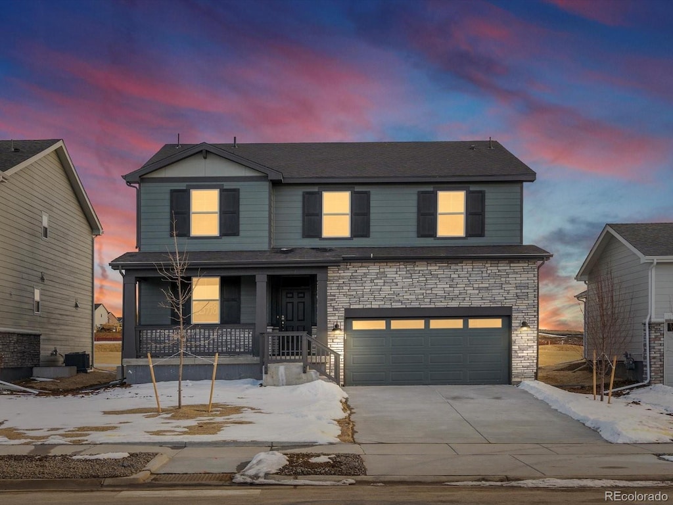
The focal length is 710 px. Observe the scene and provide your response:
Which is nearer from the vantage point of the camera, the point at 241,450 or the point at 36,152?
the point at 241,450

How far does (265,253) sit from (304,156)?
4.81 meters

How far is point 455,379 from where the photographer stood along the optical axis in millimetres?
22156

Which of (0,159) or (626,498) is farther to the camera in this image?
(0,159)

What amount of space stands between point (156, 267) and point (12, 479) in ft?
40.0

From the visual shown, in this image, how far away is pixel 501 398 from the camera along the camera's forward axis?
1938 cm

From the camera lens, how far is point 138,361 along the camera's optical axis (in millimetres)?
21531

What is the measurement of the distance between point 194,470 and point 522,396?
1179 centimetres

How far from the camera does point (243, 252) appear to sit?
2233cm

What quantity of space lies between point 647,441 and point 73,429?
442 inches

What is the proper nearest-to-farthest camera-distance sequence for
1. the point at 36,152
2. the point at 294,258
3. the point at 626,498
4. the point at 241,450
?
1. the point at 626,498
2. the point at 241,450
3. the point at 294,258
4. the point at 36,152

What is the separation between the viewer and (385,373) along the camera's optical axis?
72.8 ft

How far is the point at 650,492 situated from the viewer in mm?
9164

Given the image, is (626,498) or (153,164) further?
(153,164)

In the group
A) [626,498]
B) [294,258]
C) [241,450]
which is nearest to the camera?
[626,498]

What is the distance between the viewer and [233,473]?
405 inches

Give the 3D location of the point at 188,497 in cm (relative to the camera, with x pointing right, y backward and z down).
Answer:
(-185, -884, 306)

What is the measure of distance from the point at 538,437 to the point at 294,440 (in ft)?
16.8

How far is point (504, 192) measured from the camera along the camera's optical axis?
76.2 ft

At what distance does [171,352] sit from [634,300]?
49.8ft

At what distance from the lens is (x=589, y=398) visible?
19594 millimetres

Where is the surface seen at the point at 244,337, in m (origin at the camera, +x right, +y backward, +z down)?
(-2.80, -21.62, 2.60)

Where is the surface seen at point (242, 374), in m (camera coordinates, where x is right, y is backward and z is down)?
(-2.84, -21.47, 3.69)
